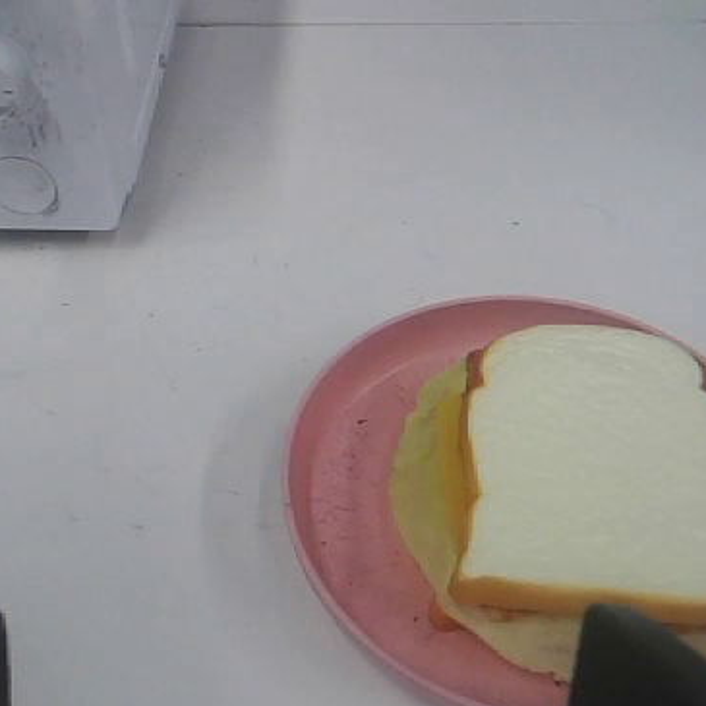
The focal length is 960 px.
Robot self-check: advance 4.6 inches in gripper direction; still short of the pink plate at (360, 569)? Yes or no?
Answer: yes
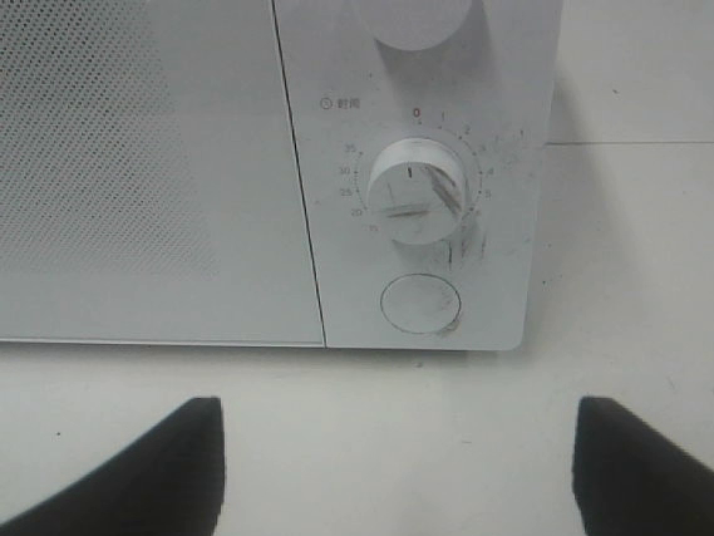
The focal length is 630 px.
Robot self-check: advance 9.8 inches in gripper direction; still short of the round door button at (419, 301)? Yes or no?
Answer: no
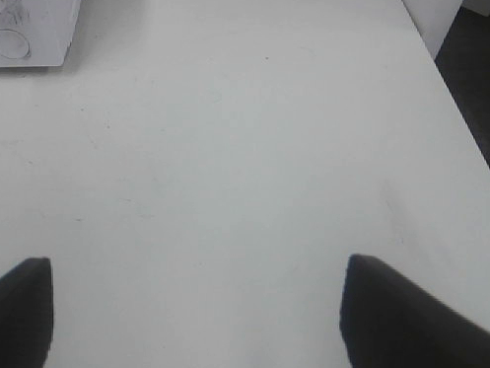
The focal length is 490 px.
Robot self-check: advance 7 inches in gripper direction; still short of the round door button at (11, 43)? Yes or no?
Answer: yes
